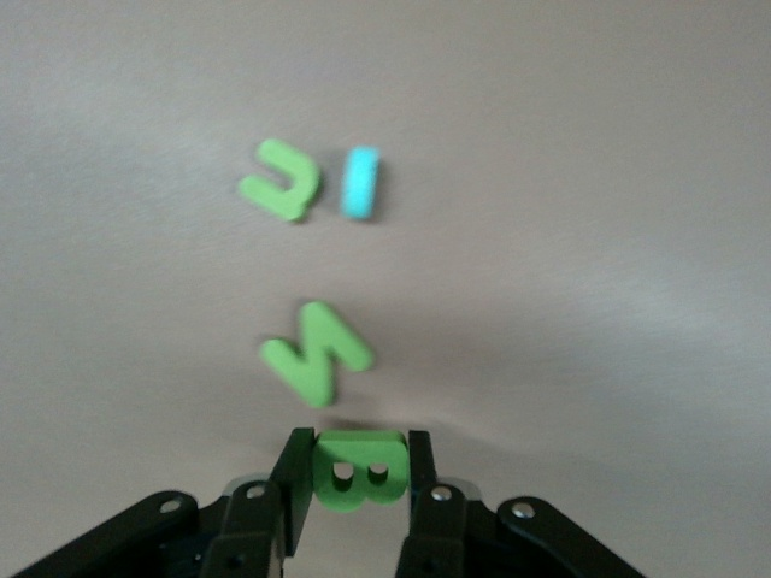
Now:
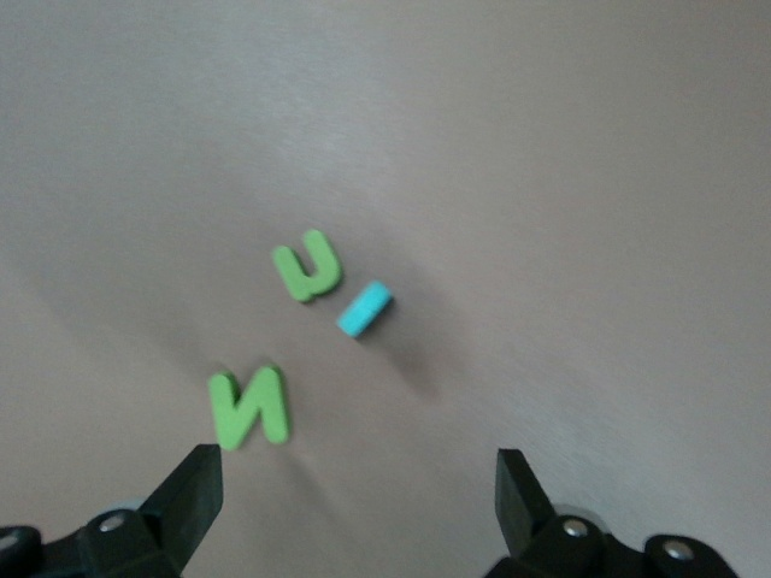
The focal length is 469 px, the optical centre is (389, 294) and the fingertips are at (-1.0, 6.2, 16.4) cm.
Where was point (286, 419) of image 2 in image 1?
[359, 339]
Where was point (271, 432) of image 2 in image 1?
[354, 361]
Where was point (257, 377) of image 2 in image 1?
[304, 320]
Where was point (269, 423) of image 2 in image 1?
[345, 353]
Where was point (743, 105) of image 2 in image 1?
out of view
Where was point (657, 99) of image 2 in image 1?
out of view
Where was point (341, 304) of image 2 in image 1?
[336, 196]
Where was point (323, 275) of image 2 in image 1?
[301, 177]
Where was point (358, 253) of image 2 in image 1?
[318, 133]
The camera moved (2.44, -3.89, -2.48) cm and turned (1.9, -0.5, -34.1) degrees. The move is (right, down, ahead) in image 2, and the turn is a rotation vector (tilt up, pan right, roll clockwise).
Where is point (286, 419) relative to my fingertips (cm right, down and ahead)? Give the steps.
Same point in image 1: (359, 339)
Lens distortion: small
Corrected for the turn = (359, 339) rotated by (-1.9, 0.5, 34.1) degrees = (338, 330)
Disparity in y = 330 − 419 = -89 px
Pixels from centre = 330 − 294 = 36 px
Depth = (focal length × move down − pixels from centre × move ahead) / disparity = (469 × (-3.89) − 36 × (-2.48)) / (-89) = (-1824.41 − (-89.28)) / (-89) = -1735.13 / (-89) = 19.5 cm
Right of the camera = (x − centre x) × depth / focal length = (286 − 389) × 19.5 / 469 = -4.3 cm
Down from the camera = (y − centre y) × depth / focal length = (419 − 294) × 19.5 / 469 = 5.2 cm
From the fingertips = (right, down, depth) − fingertips = (-4.3, 5.2, 19.5) − (-1.0, 6.2, 16.4) = (-3.3, -1.0, 3.1) cm
Between the fingers? no
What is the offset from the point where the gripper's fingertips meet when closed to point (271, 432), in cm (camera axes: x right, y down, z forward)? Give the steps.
Same point in image 1: (354, 361)
Lens distortion: small
Corrected for the turn = (354, 361) rotated by (-1.9, 0.5, 34.1) degrees = (322, 346)
Disparity in y = 346 − 432 = -86 px
Pixels from centre = 346 − 294 = 52 px
Depth = (focal length × move down − pixels from centre × move ahead) / disparity = (469 × (-3.89) − 52 × (-2.48)) / (-86) = (-1824.41 − (-128.96)) / (-86) = -1695.45 / (-86) = 19.7 cm
Right of the camera = (x − centre x) × depth / focal length = (271 − 389) × 19.7 / 469 = -5.0 cm
Down from the camera = (y − centre y) × depth / focal length = (432 − 294) × 19.7 / 469 = 5.8 cm
From the fingertips = (right, down, depth) − fingertips = (-5.0, 5.8, 19.7) − (-1.0, 6.2, 16.4) = (-4.0, -0.4, 3.3) cm
Between the fingers? no
